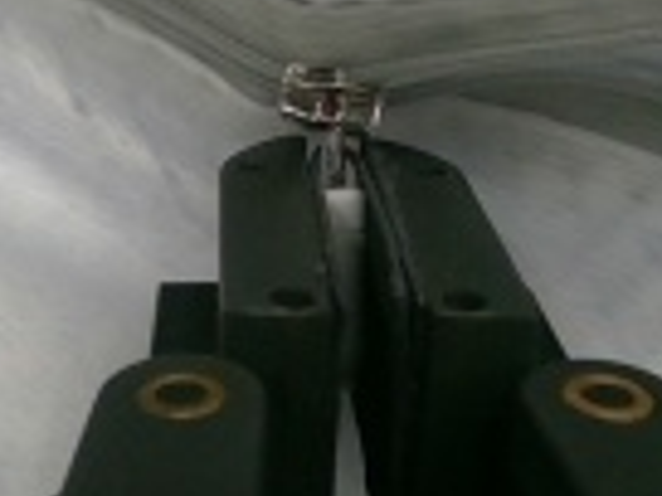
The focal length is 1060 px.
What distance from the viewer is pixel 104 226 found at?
117 mm

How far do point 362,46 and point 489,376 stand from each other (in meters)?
0.045

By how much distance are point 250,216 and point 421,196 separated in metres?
0.015

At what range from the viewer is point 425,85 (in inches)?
4.30

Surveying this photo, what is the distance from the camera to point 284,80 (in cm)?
11.0

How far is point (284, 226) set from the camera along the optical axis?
8.7 centimetres

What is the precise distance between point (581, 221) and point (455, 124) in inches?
0.70

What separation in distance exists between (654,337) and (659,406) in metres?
0.048

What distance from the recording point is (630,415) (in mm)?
68

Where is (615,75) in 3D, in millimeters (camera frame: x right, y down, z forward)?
(29, -18, 111)

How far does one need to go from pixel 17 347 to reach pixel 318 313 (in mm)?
53

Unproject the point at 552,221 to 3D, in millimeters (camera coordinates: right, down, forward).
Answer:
(24, -3, 120)

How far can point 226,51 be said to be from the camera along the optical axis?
0.113 meters

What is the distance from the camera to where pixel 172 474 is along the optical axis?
6.1 cm

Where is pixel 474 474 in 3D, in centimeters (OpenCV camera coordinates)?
(1.0, 1.6, 7.8)

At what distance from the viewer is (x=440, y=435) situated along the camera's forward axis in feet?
0.252

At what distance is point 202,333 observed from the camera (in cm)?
8.6
